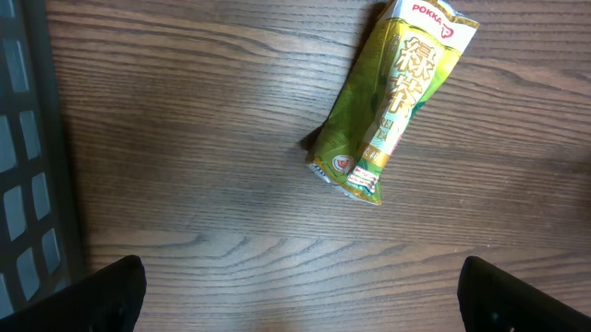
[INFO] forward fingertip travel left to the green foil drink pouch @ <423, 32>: 0.119 metres
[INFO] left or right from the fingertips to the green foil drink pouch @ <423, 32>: right
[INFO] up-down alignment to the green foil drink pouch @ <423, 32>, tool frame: 0.066 metres up
